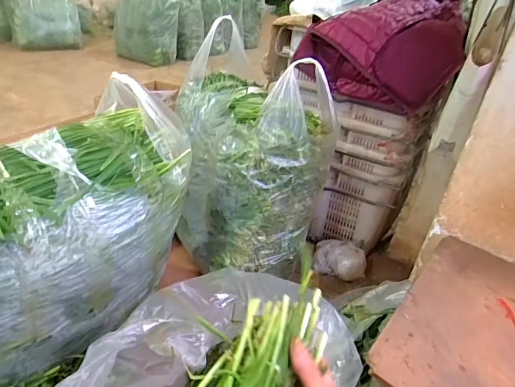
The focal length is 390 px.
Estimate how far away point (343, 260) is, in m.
1.269
